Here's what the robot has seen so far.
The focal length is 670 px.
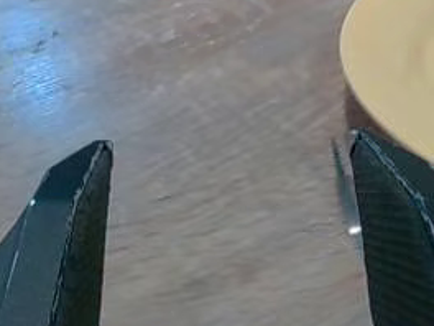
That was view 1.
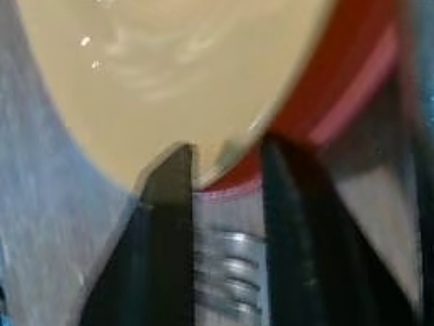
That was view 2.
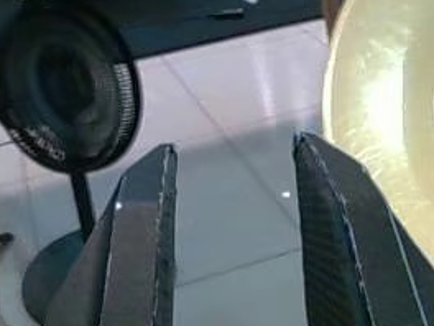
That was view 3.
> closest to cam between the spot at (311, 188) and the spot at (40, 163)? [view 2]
the spot at (311, 188)
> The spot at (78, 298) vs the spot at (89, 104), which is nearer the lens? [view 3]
the spot at (78, 298)
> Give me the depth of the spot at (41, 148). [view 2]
335 millimetres
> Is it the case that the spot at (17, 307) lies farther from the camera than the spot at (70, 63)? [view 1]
no
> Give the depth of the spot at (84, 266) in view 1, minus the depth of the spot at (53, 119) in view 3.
-1018 millimetres
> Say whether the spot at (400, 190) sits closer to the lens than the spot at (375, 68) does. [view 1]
yes
